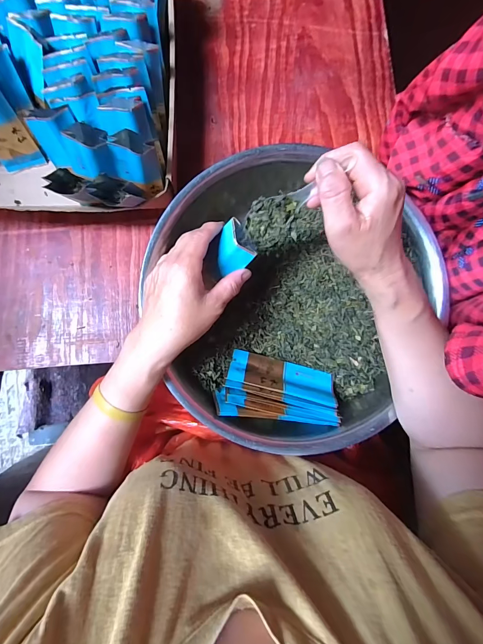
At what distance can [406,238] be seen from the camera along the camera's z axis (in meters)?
0.400

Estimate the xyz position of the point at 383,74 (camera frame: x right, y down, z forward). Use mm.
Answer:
(210, -375, 489)

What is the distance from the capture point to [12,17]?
0.319m

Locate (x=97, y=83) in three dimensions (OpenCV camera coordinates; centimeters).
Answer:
(-16.0, -26.6, 33.1)

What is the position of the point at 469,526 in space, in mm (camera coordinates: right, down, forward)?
(171, 155, 278)

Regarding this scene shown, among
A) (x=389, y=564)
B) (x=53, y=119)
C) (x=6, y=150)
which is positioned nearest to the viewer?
(x=389, y=564)

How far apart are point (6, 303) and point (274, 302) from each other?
363 mm

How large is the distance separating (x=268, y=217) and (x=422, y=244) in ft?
0.661

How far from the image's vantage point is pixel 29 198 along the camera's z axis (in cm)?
42.2

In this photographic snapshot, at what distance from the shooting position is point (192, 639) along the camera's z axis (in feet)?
0.657

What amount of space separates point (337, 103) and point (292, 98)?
0.223 ft

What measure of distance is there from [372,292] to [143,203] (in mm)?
276

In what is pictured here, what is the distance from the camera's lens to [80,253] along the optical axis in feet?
1.419

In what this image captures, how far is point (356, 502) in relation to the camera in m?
0.289

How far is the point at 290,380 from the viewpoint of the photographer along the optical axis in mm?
409

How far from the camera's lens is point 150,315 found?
307 mm

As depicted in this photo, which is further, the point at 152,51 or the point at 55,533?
the point at 152,51

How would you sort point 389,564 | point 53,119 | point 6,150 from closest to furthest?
point 389,564 < point 53,119 < point 6,150

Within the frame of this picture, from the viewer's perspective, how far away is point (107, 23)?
13.08 inches

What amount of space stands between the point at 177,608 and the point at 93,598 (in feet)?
0.172

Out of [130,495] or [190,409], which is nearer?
[130,495]

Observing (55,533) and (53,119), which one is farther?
(53,119)

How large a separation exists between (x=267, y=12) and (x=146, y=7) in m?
0.230
